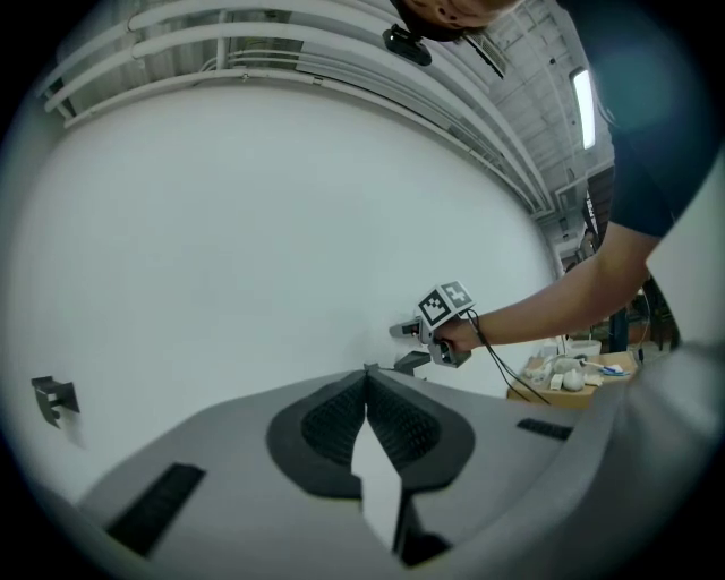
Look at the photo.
the spot at (385, 177) observed depth:
25.5in
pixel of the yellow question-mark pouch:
Not in this picture
pixel of the holder:
(414, 364)
